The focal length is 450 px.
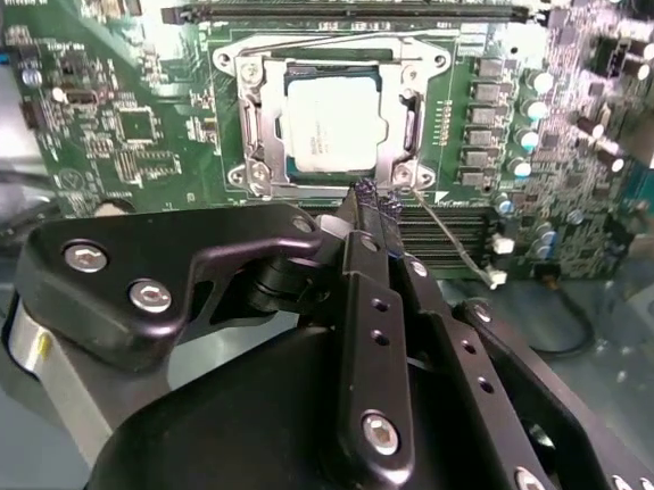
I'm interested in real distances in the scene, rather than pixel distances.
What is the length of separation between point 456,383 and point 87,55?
204 mm

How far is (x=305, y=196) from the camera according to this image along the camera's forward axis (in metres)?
0.229

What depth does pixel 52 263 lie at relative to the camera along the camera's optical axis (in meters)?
0.068

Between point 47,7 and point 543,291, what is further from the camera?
point 543,291

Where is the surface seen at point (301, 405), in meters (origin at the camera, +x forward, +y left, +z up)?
(0.070, 0.004, -0.025)

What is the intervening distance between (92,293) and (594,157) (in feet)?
0.753

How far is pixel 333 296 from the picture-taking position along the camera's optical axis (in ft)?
0.335

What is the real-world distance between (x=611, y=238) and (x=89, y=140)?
273 mm

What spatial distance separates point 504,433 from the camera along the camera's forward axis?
0.072m

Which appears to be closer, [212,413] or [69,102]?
[212,413]

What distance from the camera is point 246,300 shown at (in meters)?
0.108

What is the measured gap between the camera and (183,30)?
19.1cm

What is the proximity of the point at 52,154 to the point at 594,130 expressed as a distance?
25.6cm

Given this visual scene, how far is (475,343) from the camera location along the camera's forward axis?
3.76 inches

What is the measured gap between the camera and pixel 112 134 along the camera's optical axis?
21.6 cm

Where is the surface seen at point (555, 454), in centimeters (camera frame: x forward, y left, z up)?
(8.9, -4.5, -4.2)

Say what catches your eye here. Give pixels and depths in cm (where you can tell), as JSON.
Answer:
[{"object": "cpu cover", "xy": [408, 119], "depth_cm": 20.4}, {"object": "wire lever", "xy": [453, 239]}]
